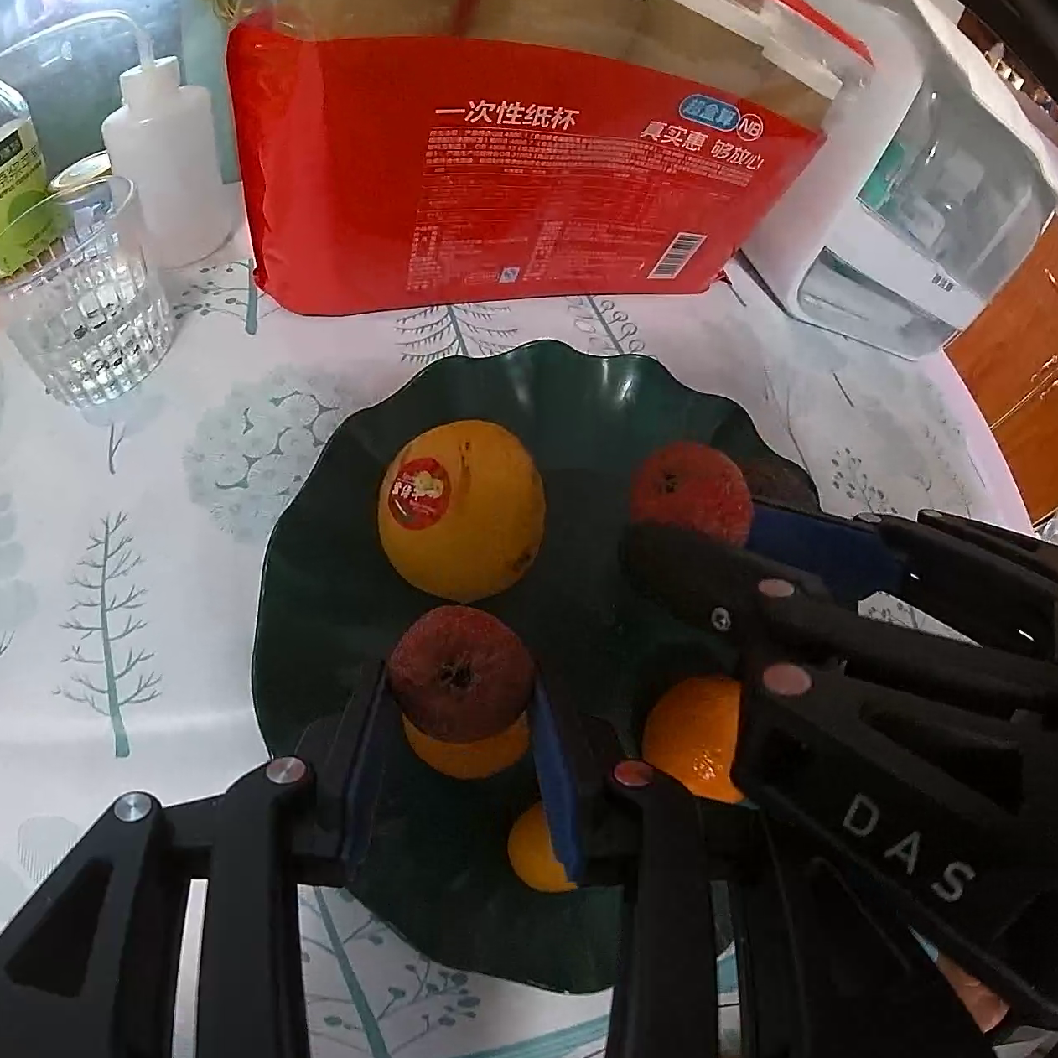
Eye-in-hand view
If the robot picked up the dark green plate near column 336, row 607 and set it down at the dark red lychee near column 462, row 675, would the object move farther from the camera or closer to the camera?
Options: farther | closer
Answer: closer
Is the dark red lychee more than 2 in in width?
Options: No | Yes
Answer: No
